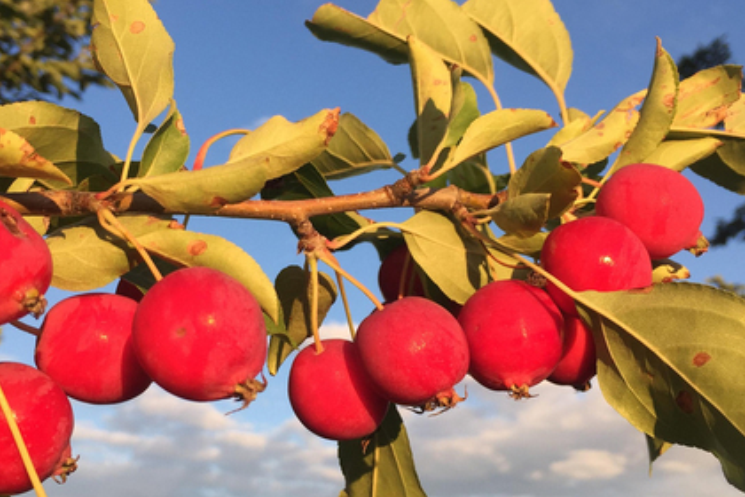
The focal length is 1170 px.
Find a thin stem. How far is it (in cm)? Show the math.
Location: (314, 300)
Endpoints: (309, 252), (318, 352)
Span in the image = sqrt((318 - 309)**2 + (352 - 252)**2) = 100 px
Physical span ~ 2.3 cm
Distance = focal length * physical span / span in the image = 1170 * 2.3 / 100 = 26.9 cm
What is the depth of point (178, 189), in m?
0.235
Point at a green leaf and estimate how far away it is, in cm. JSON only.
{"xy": [710, 380], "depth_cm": 24.7}
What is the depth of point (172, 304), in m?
0.223
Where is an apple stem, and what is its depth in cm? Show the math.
Location: (130, 238)
Endpoints: (100, 210), (162, 277)
Span in the image = sqrt((162 - 100)**2 + (277 - 210)**2) = 91 px
Physical span ~ 1.9 cm
Distance = focal length * physical span / span in the image = 1170 * 1.9 / 91 = 24.4 cm
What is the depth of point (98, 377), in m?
0.236
